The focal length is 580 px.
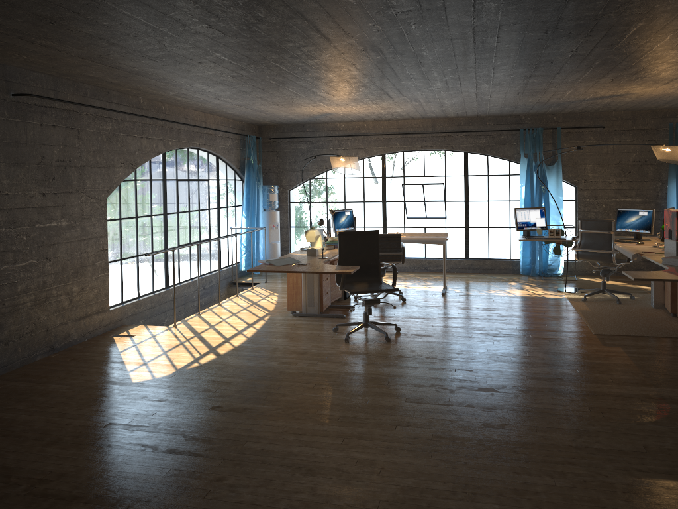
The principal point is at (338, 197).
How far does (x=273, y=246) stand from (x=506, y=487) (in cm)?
732

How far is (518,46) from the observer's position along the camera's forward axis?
4412mm

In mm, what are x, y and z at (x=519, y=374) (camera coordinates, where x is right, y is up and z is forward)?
(1396, -1369, 4521)

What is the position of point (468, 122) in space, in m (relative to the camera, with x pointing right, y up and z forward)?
(2.09, 1.20, 9.42)

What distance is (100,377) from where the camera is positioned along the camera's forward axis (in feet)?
15.1

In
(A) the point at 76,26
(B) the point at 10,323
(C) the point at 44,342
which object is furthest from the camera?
(C) the point at 44,342

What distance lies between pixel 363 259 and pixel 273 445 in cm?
280

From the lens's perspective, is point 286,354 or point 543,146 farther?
point 543,146

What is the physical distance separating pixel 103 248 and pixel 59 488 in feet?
11.1

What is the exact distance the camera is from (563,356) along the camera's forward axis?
195 inches

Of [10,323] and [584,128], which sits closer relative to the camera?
[10,323]

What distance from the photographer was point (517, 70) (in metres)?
5.41

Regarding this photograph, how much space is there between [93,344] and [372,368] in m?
2.76

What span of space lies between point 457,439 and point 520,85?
13.3ft

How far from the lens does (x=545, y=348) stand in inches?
205

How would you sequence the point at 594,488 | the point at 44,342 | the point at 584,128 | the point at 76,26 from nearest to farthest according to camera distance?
the point at 594,488 → the point at 76,26 → the point at 44,342 → the point at 584,128

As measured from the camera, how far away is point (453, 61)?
494 centimetres

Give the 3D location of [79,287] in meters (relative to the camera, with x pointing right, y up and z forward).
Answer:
(-2.50, -0.87, 5.65)

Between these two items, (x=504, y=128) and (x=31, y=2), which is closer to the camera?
(x=31, y=2)

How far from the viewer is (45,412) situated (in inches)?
154

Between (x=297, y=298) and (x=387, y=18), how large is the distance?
3.84 m

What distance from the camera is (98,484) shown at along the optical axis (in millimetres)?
2961

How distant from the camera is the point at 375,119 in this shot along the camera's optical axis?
9531 mm
